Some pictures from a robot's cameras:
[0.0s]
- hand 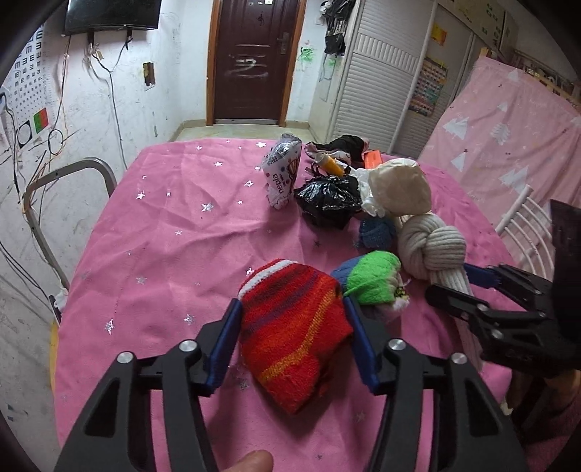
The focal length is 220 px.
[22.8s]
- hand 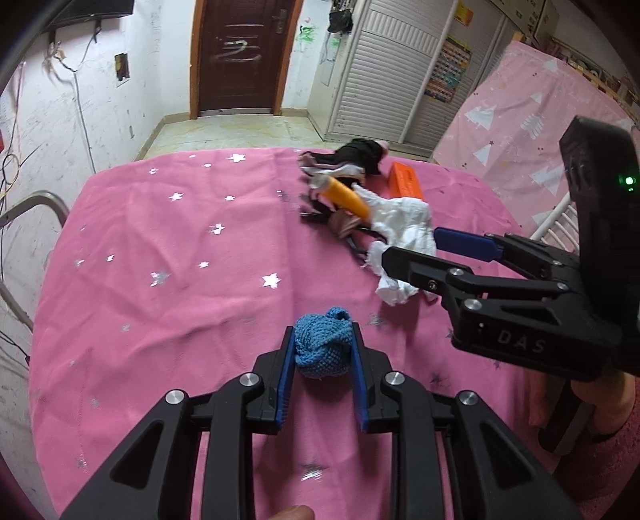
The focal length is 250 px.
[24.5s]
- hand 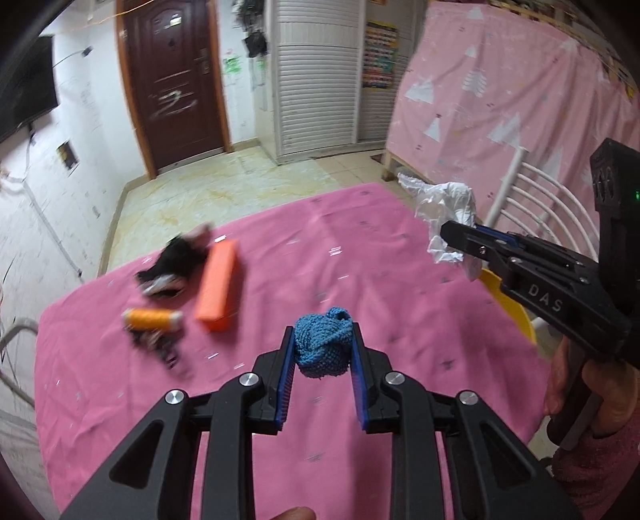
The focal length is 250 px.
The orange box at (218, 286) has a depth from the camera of 0.201 m.
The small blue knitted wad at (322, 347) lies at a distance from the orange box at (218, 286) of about 0.136 m.
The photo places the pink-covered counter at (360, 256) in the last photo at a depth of 0.258 m.
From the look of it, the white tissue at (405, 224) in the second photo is 0.158 m from the camera.
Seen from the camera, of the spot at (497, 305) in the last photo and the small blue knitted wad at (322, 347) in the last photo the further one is the spot at (497, 305) in the last photo.
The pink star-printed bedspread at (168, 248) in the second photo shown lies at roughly 0.141 m from the camera.
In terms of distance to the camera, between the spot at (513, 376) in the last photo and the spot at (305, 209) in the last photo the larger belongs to the spot at (305, 209) in the last photo.
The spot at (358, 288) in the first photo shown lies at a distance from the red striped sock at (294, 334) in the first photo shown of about 0.043 m.
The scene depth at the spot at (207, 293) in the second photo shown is 0.131 m.
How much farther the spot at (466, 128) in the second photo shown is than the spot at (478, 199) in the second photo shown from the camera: 0.944 m.
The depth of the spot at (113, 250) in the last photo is 1.290 m.
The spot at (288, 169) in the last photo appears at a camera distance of 1.869 m.
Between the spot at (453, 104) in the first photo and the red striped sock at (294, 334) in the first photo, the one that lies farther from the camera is the spot at (453, 104) in the first photo.
